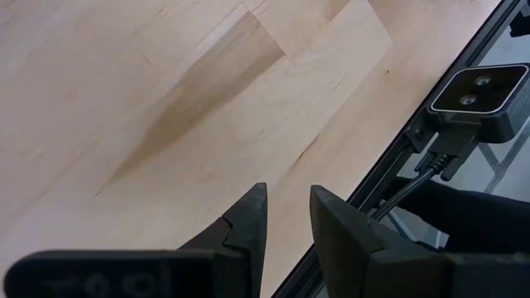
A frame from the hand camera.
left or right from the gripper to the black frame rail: right
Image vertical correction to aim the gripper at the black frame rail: down
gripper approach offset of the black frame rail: 44 mm
